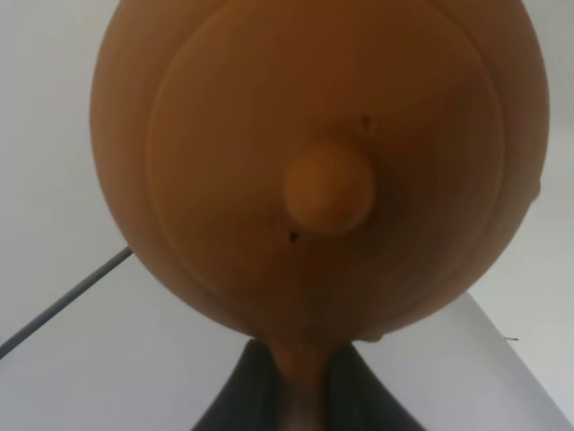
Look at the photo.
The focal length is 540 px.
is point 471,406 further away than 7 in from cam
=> yep
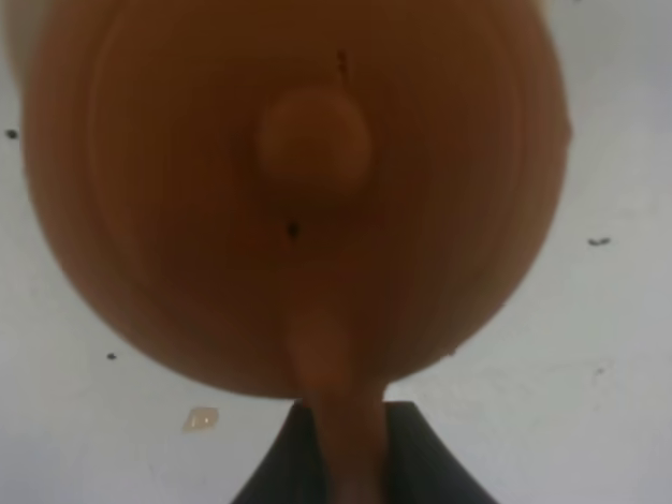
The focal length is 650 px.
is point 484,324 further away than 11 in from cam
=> nope
